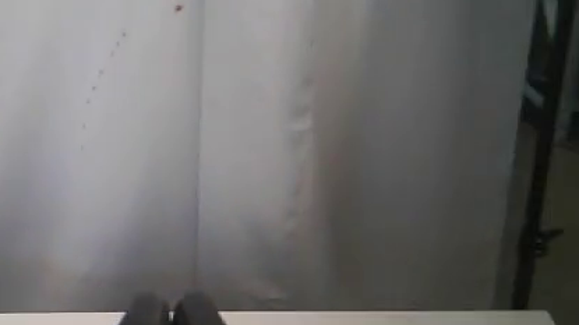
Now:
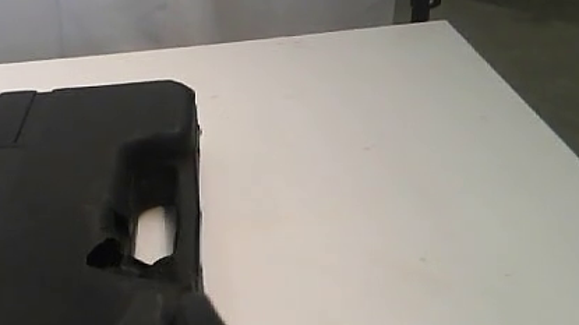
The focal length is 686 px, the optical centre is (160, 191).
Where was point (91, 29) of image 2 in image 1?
[223, 270]
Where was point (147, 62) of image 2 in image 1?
out of view
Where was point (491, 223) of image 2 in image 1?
out of view
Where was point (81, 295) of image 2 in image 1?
out of view
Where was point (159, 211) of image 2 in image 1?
out of view
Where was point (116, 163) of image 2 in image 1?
out of view
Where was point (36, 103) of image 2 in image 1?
out of view
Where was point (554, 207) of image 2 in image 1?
out of view
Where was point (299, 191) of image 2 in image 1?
out of view
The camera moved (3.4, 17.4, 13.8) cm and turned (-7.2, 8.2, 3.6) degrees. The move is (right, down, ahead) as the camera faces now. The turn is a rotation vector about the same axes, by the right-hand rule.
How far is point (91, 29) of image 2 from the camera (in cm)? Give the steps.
Match in image 1: (223, 270)
Lens distortion: small
Without the rotation = (223, 270) rotated by (7.2, -8.2, -3.6) degrees = (127, 182)
Disparity in y = 182 - 29 = 153 px
Pixels from centre = 182 - 191 = -9 px
Depth = (focal length * move down - pixels from centre * move ahead) / disparity = (686 * 17.4 - (-9) * 13.8) / 153 = (11936.4 - (-124.2)) / 153 = 12060.6 / 153 = 78.8 cm
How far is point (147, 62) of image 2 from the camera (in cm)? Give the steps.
Match in image 1: out of view, so can't triangulate
Depth ≈ 66.1 cm
